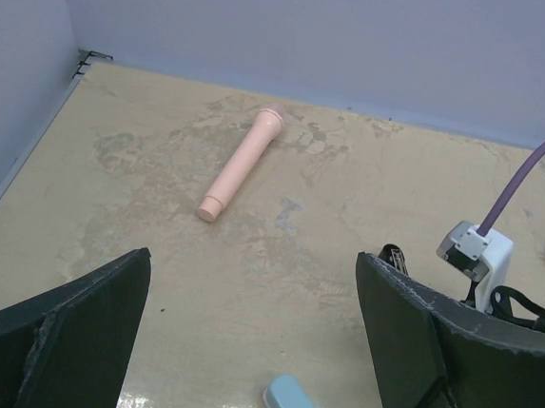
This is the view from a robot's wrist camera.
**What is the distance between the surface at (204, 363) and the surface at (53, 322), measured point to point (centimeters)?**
They're about 31.9 cm apart.

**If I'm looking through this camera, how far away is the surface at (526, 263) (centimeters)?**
Close to 54.2 cm.

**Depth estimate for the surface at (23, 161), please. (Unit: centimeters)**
About 48.6 cm.

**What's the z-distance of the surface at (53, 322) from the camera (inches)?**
The camera is 3.2 in from the surface at (53, 322).

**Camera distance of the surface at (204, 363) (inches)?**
I'd say 14.6 in.

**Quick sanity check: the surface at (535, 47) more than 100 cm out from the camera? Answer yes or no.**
No.

